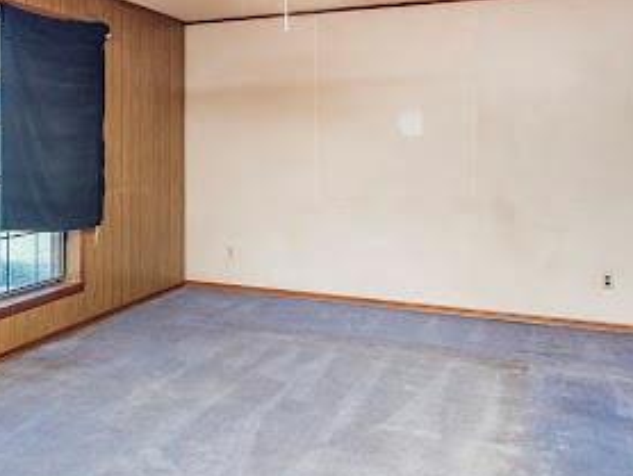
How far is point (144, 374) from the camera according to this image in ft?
13.6

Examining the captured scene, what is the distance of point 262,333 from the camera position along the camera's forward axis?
17.0ft

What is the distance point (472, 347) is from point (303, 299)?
5.52ft

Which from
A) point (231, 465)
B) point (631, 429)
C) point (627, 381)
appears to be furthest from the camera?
point (627, 381)

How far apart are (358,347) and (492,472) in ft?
5.87

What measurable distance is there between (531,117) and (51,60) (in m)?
3.54

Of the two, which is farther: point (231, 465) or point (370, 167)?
point (370, 167)

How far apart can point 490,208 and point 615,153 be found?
92cm

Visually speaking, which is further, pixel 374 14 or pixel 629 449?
pixel 374 14

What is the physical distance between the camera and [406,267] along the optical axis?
6095mm

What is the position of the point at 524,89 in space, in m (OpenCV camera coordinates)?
(1.52, -1.13, 5.68)

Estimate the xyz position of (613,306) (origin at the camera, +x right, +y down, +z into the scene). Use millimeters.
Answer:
(2057, 452, 5691)

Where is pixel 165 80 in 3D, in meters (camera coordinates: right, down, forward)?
(-1.34, -1.40, 6.17)

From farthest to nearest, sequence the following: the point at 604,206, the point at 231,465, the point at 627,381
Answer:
the point at 604,206
the point at 627,381
the point at 231,465

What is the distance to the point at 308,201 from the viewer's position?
6.30m

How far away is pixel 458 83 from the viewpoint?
5.80 metres

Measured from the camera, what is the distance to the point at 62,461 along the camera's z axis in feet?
9.84

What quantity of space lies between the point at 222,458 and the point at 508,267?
336 cm

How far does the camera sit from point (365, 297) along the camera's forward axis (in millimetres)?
6215

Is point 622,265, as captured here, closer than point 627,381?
No

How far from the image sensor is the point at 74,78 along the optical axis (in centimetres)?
472

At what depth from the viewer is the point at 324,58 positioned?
612 centimetres

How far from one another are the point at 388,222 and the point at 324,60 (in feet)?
4.78
